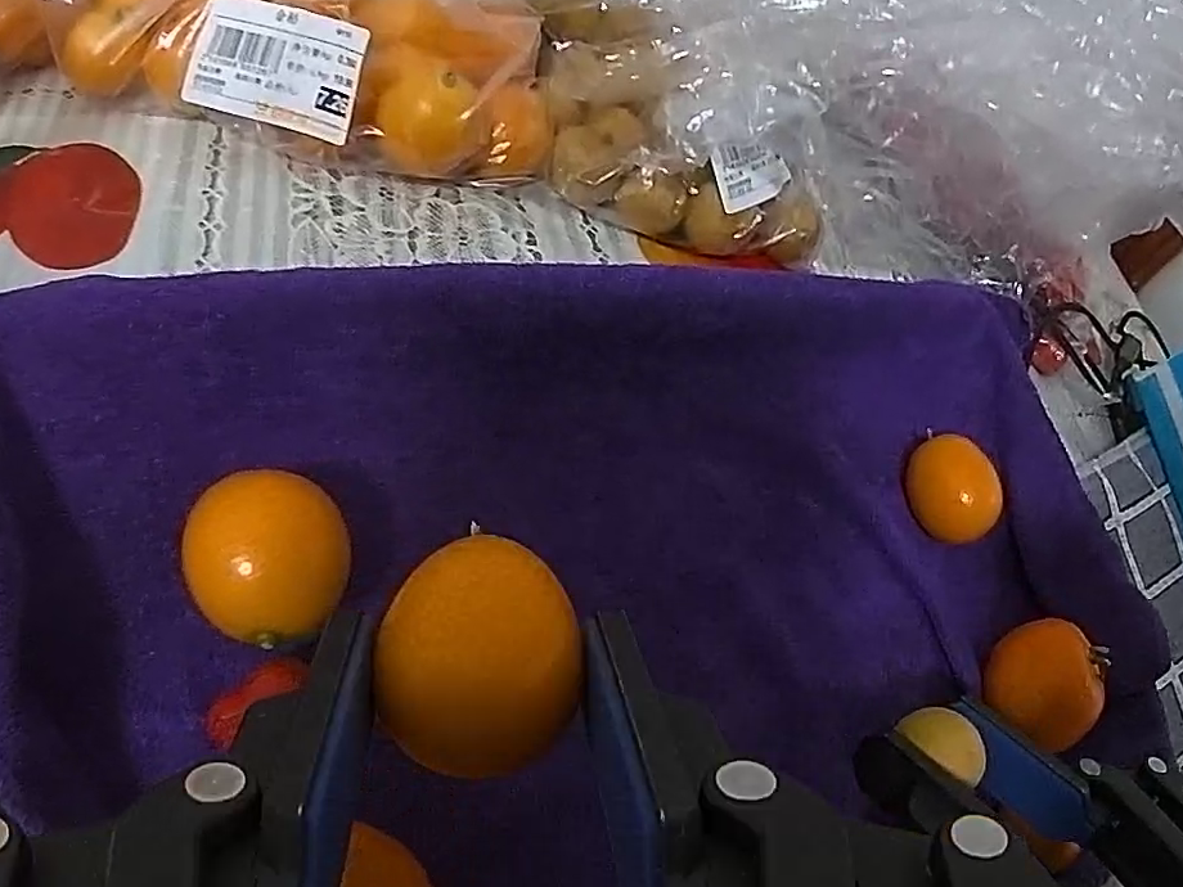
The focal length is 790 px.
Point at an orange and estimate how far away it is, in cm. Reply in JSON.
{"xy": [478, 654], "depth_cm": 10.3}
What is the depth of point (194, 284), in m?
0.159
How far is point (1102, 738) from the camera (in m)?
0.199
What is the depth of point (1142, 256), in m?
0.478
